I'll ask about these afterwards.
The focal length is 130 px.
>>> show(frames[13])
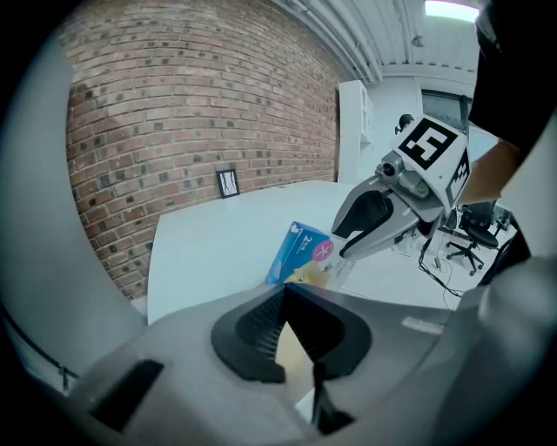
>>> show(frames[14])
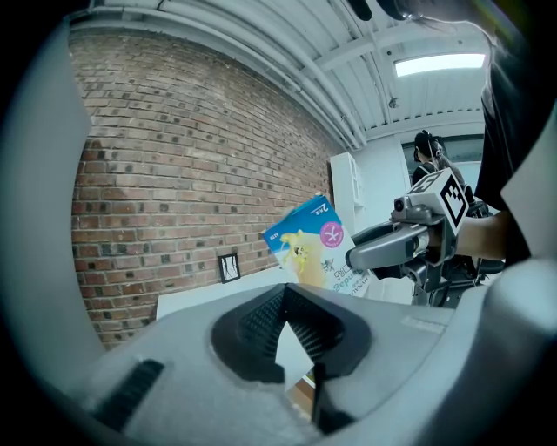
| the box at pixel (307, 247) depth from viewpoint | 5.3 inches. |
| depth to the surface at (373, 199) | 83.4 inches. |
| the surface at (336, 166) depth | 61.8 inches. |
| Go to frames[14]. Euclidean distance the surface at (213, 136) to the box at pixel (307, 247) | 33.4 inches. |
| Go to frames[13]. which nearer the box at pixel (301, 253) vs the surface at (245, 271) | The box at pixel (301, 253). |
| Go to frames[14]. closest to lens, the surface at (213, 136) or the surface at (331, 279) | The surface at (331, 279). |
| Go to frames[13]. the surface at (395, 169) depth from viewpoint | 4.7 inches. |
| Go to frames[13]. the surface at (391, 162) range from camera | 4.7 inches. |
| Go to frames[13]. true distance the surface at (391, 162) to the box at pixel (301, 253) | 5.9 inches. |
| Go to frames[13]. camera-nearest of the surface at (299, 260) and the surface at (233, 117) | The surface at (299, 260). |
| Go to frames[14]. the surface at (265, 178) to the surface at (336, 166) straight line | 44.1 inches. |
